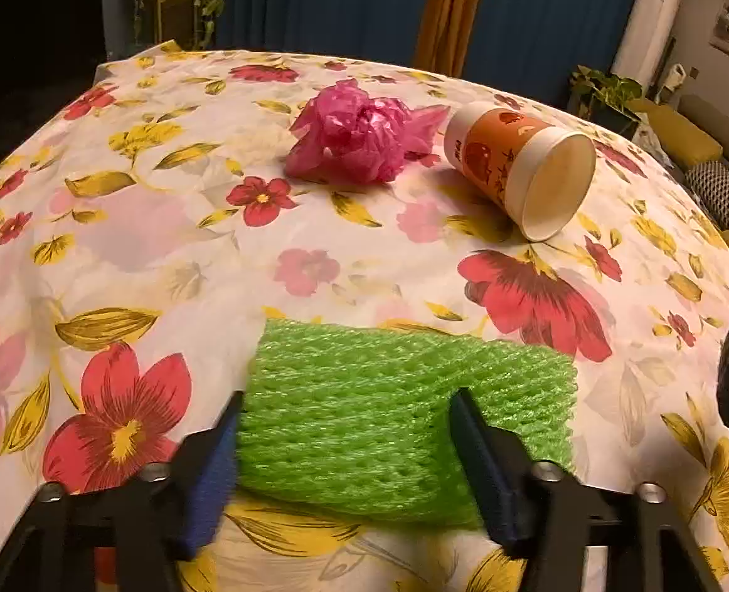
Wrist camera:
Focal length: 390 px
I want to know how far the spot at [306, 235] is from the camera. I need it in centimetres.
18.2 cm.
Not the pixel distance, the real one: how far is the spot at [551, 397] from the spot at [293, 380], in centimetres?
8.3 cm.
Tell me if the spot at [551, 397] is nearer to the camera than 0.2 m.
Yes.
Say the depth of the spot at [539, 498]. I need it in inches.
2.7 in.
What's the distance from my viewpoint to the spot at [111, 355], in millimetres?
122 mm.
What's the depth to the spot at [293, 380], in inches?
4.1 in.
